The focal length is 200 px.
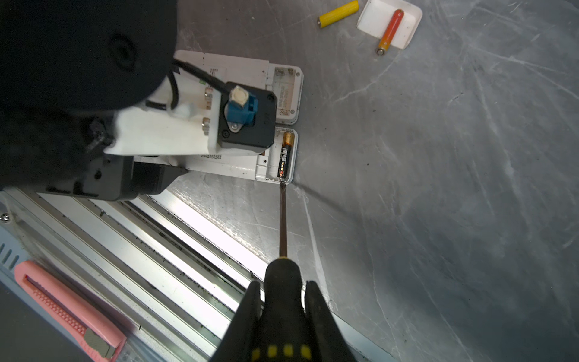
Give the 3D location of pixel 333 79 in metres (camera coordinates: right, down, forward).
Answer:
(0.053, -0.095, 0.216)

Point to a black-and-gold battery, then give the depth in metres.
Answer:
[285,157], 0.206 metres

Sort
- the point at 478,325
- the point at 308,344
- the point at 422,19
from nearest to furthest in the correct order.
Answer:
the point at 308,344 → the point at 478,325 → the point at 422,19

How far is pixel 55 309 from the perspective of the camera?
0.680 ft

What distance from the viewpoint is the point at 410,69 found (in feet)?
0.693

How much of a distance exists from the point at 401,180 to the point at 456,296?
114mm

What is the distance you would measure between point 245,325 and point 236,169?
0.152 metres

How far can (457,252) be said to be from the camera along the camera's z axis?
19.7 centimetres

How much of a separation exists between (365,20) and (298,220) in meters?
0.211

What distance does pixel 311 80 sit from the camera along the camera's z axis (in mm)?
218

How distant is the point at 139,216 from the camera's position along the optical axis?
0.768ft

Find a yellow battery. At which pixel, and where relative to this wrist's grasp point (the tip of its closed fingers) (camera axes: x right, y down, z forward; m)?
(338, 14), offset (0.059, -0.208, 0.117)

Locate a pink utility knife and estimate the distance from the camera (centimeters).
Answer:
(62, 309), 20.7 centimeters

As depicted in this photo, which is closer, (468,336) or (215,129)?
(215,129)

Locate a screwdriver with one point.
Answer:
(282,225)

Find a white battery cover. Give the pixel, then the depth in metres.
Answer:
(374, 14), 0.216 metres

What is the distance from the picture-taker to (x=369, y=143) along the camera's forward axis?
8.25 inches

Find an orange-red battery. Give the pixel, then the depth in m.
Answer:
(389, 30), 0.205 m

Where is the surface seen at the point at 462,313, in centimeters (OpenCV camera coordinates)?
(17.1, 12.3, 19.3)

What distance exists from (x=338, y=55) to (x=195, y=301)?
0.288 meters

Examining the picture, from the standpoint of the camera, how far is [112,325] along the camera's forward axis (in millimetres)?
205

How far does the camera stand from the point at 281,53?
0.222 meters
